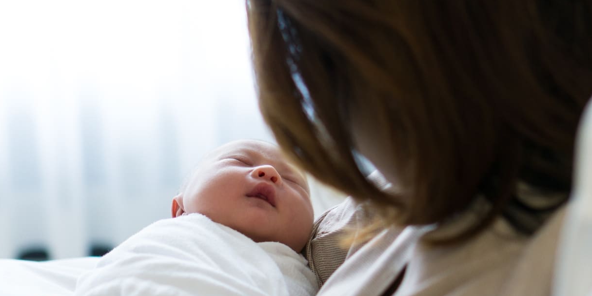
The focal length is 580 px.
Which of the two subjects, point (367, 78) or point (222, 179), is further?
point (222, 179)

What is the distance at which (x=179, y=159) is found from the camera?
7.80 feet

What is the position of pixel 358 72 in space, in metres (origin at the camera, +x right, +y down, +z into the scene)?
(0.05, -0.06, 0.48)

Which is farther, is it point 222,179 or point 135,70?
point 135,70

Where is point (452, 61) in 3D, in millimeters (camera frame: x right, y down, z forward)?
(121, -67, 444)

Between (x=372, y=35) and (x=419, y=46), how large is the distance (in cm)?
4

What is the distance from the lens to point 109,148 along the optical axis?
91.7 inches

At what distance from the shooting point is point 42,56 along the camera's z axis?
2.24 meters

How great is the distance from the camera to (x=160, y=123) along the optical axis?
92.5 inches

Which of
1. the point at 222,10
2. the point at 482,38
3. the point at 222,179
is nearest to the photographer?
the point at 482,38

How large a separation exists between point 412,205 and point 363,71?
0.12 m

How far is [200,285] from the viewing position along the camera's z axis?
2.27ft

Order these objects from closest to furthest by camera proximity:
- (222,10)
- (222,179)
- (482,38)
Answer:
(482,38)
(222,179)
(222,10)

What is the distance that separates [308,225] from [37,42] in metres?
1.68

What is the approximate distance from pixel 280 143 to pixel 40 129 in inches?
79.6

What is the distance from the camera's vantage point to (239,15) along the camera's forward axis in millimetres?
2275

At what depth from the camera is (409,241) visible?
2.04 ft

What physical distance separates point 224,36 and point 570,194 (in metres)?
1.93

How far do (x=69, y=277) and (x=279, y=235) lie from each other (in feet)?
1.64

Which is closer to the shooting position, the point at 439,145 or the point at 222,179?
the point at 439,145

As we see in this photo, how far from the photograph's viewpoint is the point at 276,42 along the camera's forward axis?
508mm

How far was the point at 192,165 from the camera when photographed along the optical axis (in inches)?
92.2

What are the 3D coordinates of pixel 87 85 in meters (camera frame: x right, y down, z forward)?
(-0.82, -0.25, 2.28)
